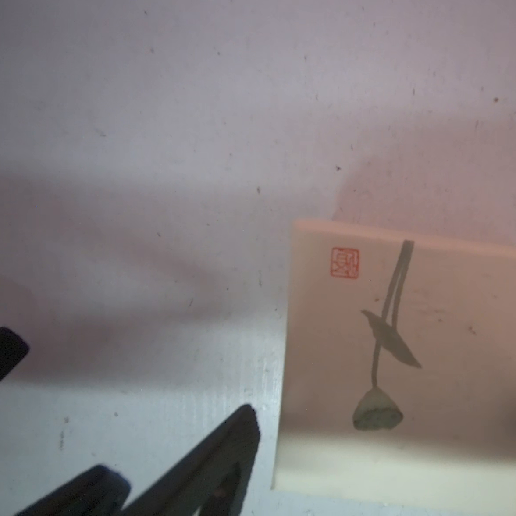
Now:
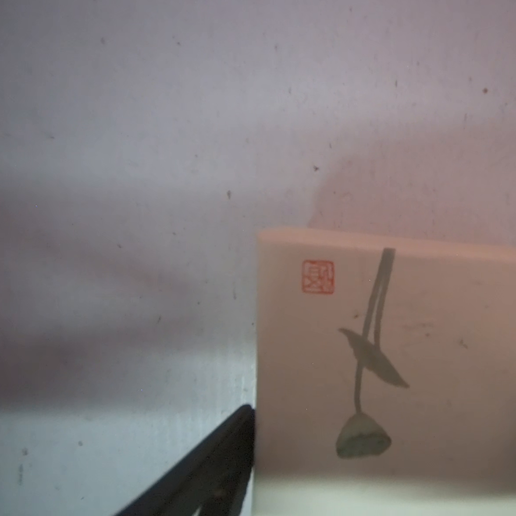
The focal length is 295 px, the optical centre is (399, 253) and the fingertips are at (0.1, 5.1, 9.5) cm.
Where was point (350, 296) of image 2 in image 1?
[373, 281]
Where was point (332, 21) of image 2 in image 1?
[357, 34]
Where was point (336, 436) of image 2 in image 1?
[354, 408]
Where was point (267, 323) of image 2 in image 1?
[298, 302]
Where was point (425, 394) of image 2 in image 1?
[435, 374]
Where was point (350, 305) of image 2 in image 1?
[372, 290]
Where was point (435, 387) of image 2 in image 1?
[443, 368]
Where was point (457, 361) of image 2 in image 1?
[463, 345]
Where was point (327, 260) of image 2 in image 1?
[354, 248]
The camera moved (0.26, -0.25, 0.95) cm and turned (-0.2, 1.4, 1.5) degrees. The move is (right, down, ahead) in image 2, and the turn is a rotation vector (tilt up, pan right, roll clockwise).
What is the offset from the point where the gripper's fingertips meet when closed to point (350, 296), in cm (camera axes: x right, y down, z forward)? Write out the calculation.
In image 1: (373, 281)
Lens distortion: small, but non-square pixels can throw off triangulation
Depth ≈ 8.6 cm
Right of the camera = (x - centre x) * depth / focal length = (350 - 399) * 8.6 / 295 = -1.4 cm
Down from the camera = (y - centre y) * depth / focal length = (296 - 253) * 8.6 / 295 = 1.3 cm
From the fingertips = (right, down, depth) - fingertips = (-1.4, 1.3, 8.6) - (0.1, 5.1, 9.5) = (-1.5, -3.8, -0.9) cm
Between the fingers? no
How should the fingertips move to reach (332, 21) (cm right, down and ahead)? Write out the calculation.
In image 1: (357, 34)
Lens distortion: small
Corrected for the turn = (357, 34) rotated by (0.2, -1.4, -1.5) degrees = (344, 33)
Disparity in x = 344 - 332 = 12 px
Pixels from centre = 344 - 399 = -55 px
Depth = (focal length * move right - pixels from centre * move ahead) / disparity = (295 * 0.26 - (-55) * 0.95) / 12 = (76.7 - (-52.25)) / 12 = 128.95 / 12 = 10.7 cm
Right of the camera ≈ -2.4 cm
Down from the camera ≈ -7.8 cm
From the fingertips = (right, down, depth) - fingertips = (-2.4, -7.8, 10.7) - (0.1, 5.1, 9.5) = (-2.5, -12.9, 1.2) cm
Between the fingers? no
